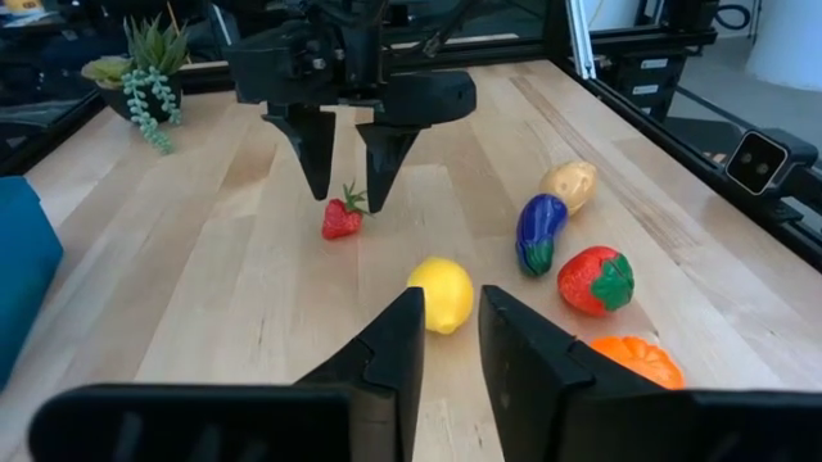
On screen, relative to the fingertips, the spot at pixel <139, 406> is lower.
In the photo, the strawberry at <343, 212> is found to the left of the gripper.
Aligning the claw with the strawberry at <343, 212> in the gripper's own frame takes 7.0 centimeters to the left and 4.4 centimeters down.
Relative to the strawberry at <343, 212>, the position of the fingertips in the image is lower.
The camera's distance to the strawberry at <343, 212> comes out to 34.3 centimeters.
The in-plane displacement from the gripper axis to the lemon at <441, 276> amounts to 0.5 centimeters to the right and 5.5 centimeters down.
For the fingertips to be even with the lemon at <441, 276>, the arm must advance 13.4 centimeters.
